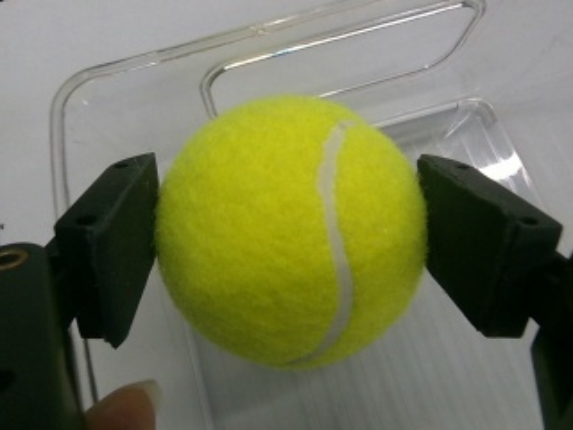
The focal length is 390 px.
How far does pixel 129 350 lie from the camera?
0.15 meters

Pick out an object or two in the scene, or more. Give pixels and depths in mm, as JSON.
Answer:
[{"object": "ball", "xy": [292, 232], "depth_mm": 82}]

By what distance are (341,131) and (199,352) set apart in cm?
10.2

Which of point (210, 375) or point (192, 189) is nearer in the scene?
point (192, 189)

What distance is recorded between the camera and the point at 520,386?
142mm

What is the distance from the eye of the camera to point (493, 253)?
0.268 ft

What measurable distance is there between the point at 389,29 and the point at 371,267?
0.14m

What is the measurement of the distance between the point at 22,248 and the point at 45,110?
139mm

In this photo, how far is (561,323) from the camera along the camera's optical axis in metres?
0.07

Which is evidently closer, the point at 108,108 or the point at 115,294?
the point at 115,294

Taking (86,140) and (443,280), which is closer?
(443,280)

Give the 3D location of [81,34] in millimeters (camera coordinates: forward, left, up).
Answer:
(194, 106, 93)

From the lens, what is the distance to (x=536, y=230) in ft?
0.25

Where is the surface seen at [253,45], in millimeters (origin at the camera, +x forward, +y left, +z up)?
(184, 16, 81)

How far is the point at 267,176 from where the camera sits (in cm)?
8.4

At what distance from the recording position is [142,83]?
0.593 feet

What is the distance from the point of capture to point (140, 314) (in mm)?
150

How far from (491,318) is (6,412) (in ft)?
0.28
